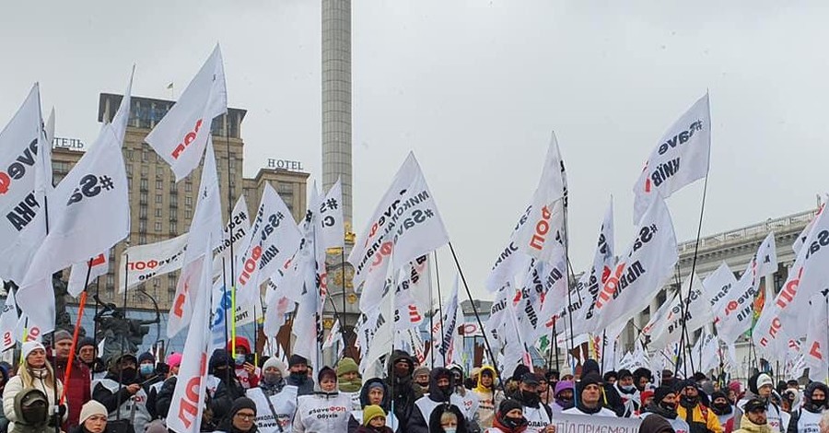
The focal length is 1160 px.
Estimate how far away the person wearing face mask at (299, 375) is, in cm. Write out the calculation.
Endpoints: (294, 354), (303, 395)
Real span ≈ 35.7 cm
Span in pixels = √((303 − 294)² + (395 − 354)²) = 42 px
Distance = focal length × real span / span in pixels = 1160 × 35.7 / 42 = 986.0 cm
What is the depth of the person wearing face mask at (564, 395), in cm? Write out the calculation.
Endpoints: (562, 380), (562, 411)
Real span ≈ 27.4 cm
Span in pixels = 411 − 380 = 31 px
Distance = focal length × real span / span in pixels = 1160 × 27.4 / 31 = 1025.3 cm
